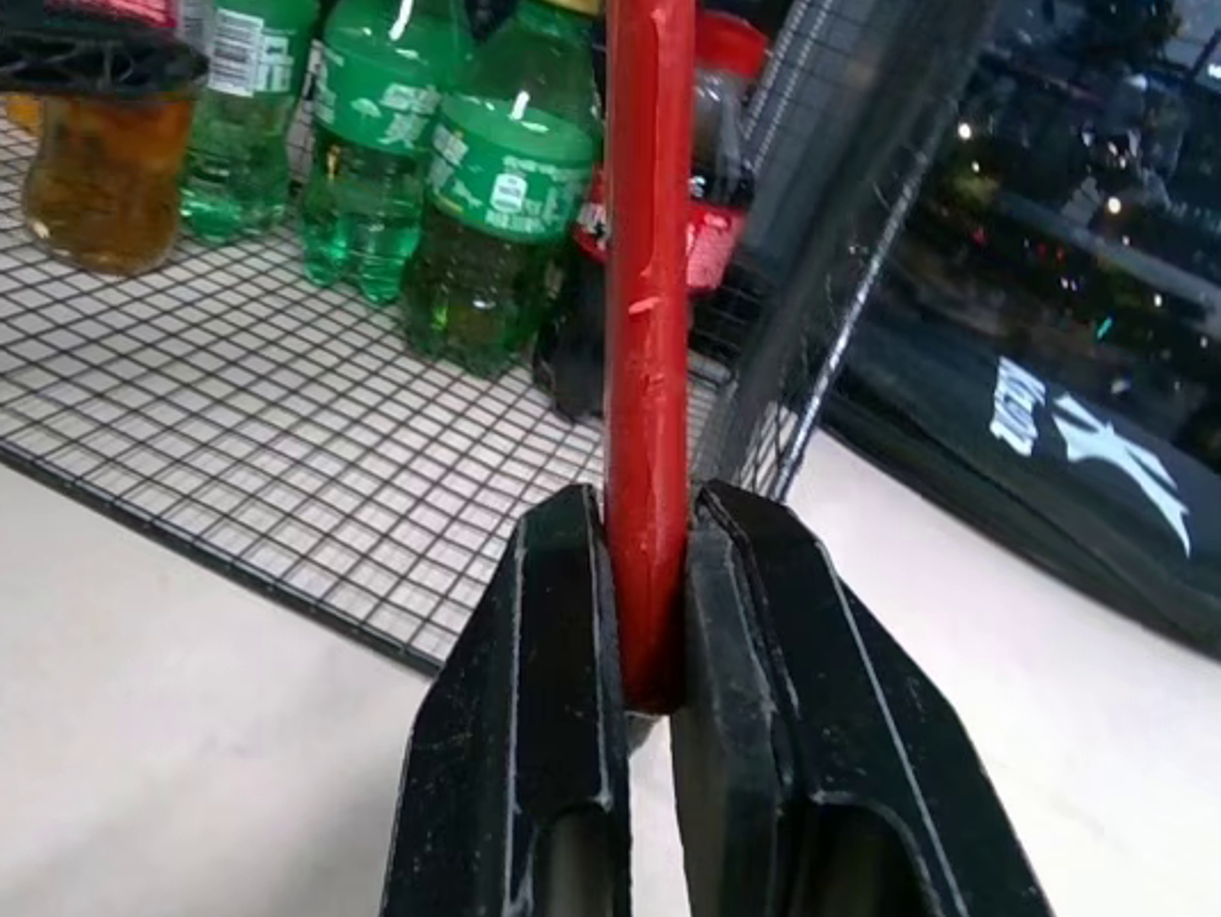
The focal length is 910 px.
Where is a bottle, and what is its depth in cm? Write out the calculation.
Position in the image: (517, 133)
Opposite edges: (434, 129), (586, 179)
Span in the image = √((586 - 434)² + (179 - 129)²) = 160 px
Actual span ≈ 5.8 cm
Distance = focal length × actual span / span in the image = 910 × 5.8 / 160 = 33.0 cm
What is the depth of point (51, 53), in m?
0.251
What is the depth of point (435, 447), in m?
0.318
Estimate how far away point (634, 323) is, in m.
0.083
